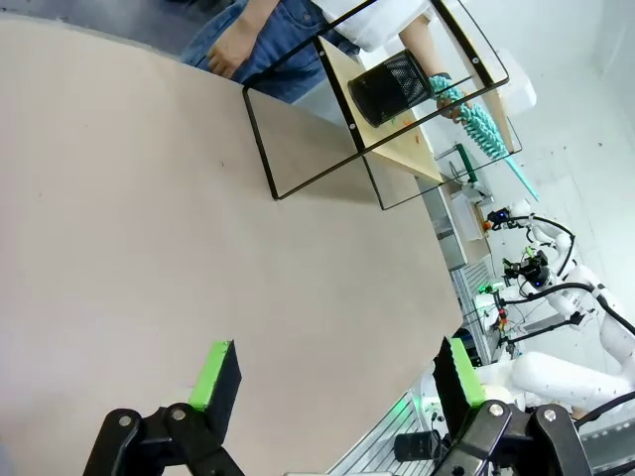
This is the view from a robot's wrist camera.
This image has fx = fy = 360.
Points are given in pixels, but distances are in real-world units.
Distance (pixel <429, 243>, pixel <279, 315>) - 84.2 centimetres
front-most of pixel <615, 234>, pixel <178, 109> - pixel <178, 109>
farther object (pixel <279, 315> | pixel <581, 31>) - pixel <581, 31>
pixel <199, 97> observed depth - 50.0 centimetres
camera range to pixel <429, 243> - 119.2 centimetres
camera-to-pixel <251, 217> distance - 50.4 centimetres
